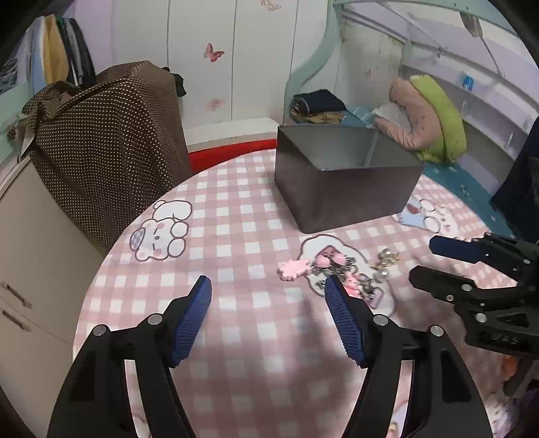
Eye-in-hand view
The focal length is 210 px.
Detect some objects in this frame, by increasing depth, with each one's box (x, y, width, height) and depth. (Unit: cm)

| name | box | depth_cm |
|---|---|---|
| dark gray box | [275, 125, 149, 109] | 14.8 |
| pink charm keychain | [343, 272, 18, 25] | 15.1 |
| pink charm keychain | [278, 259, 33, 22] | 15.9 |
| pink pillow | [374, 78, 68, 73] | 93.3 |
| folded dark clothing | [291, 89, 55, 26] | 116.1 |

